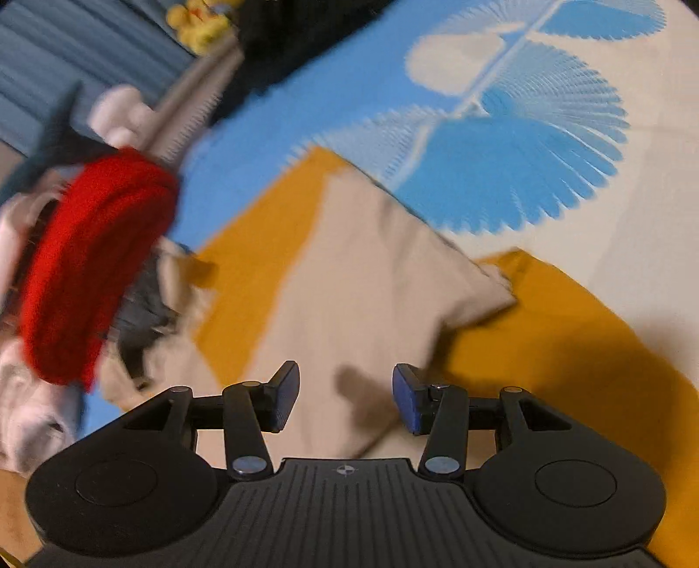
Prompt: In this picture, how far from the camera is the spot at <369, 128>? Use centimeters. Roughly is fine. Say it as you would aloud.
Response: thirty-three centimetres

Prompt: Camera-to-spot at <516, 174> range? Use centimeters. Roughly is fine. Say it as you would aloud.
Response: twenty centimetres

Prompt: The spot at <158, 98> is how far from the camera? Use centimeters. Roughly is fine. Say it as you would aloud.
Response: one hundred twenty-five centimetres

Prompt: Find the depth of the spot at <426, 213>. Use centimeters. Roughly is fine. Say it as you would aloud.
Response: twenty-four centimetres

